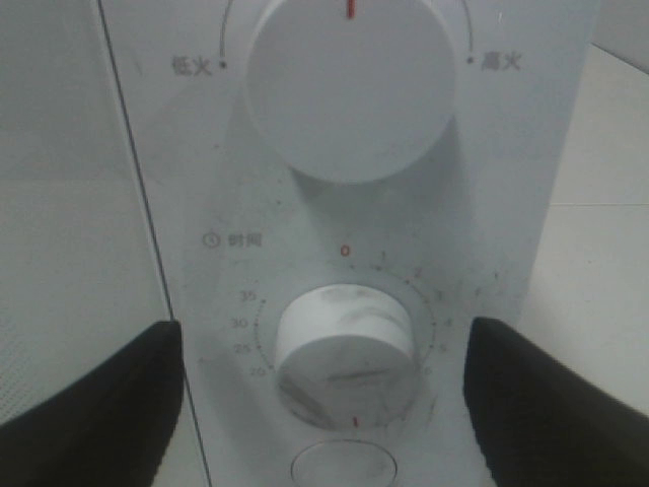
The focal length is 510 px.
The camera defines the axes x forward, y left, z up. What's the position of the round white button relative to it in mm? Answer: 170, -7, -82
